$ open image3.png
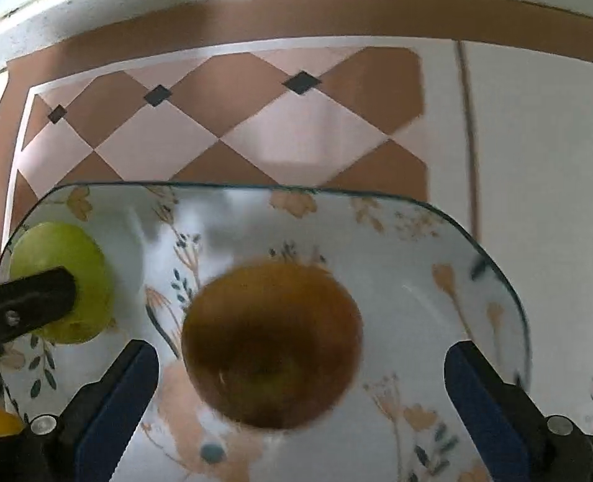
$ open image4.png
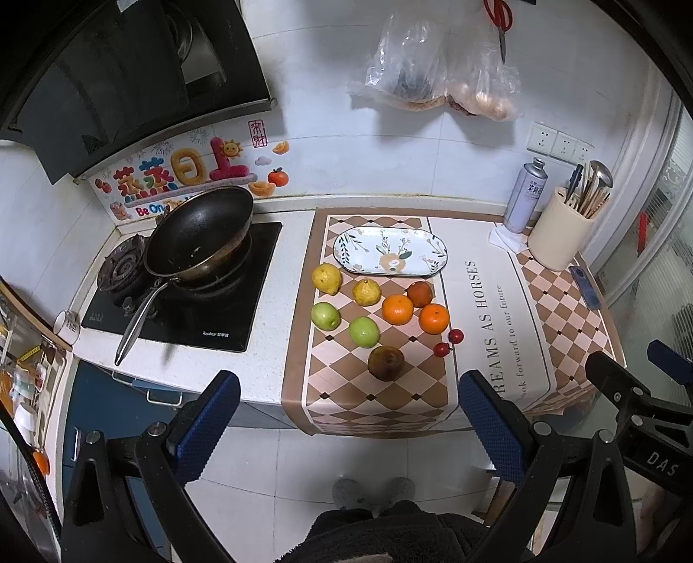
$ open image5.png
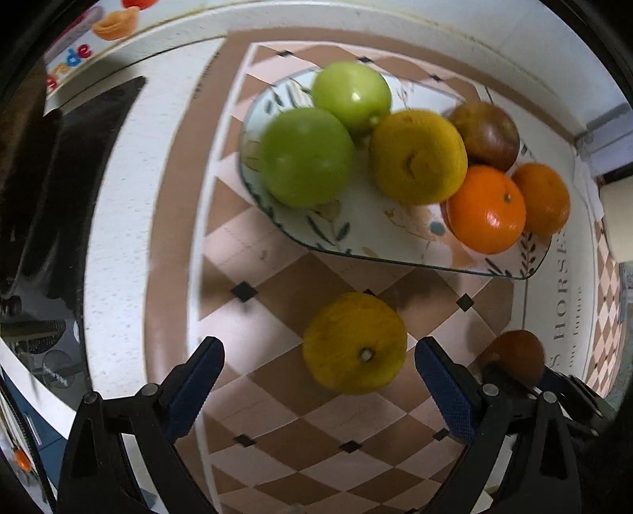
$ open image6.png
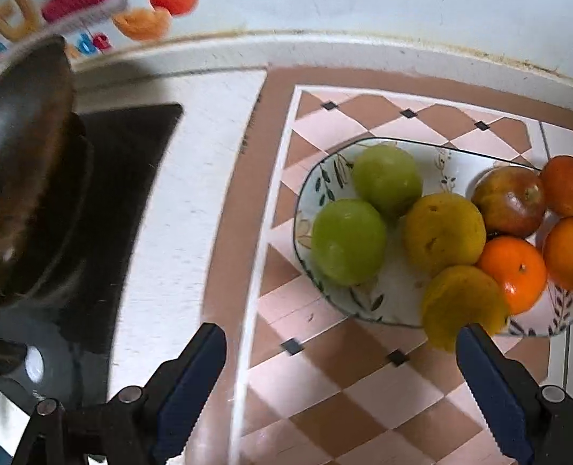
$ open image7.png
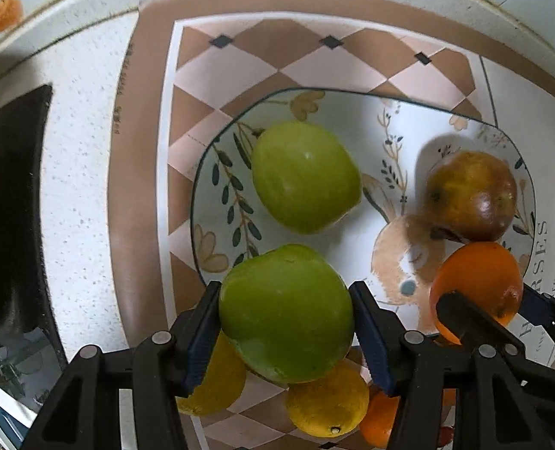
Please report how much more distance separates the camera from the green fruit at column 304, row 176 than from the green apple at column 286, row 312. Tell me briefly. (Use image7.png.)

0.023 m more distance.

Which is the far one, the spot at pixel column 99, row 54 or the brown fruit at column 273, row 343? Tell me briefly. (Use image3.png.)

The spot at pixel column 99, row 54, I'd say.

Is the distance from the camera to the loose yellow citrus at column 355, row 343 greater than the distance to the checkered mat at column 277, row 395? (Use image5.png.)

nope

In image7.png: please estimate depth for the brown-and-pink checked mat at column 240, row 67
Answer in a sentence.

The camera is 0.161 m from the brown-and-pink checked mat at column 240, row 67.

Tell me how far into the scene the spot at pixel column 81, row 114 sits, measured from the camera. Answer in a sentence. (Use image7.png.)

Its depth is about 0.158 m.

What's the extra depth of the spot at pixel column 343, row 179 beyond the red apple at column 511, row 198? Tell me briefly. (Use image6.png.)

About 0.076 m.

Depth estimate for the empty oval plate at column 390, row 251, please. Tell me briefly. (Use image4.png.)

Around 0.645 m.

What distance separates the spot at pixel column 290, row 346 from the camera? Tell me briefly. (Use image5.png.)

About 0.156 m.

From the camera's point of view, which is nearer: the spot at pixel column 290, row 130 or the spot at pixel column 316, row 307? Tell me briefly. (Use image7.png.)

Looks like the spot at pixel column 316, row 307.

